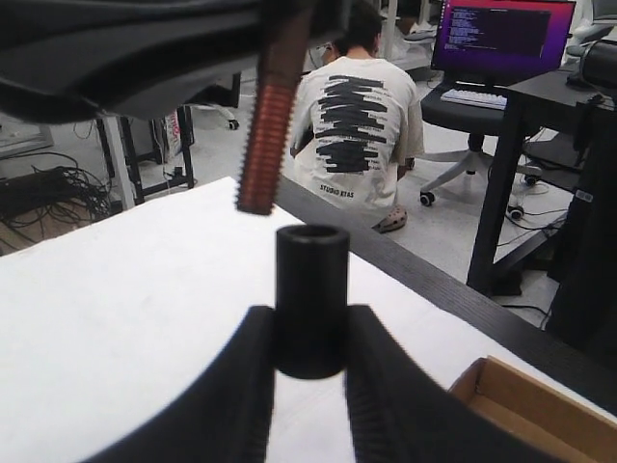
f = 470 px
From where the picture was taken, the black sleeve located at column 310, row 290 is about 10.9 centimeters away.
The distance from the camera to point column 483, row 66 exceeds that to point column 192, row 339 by 163.2 centimeters.
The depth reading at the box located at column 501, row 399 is 41.4 centimeters.
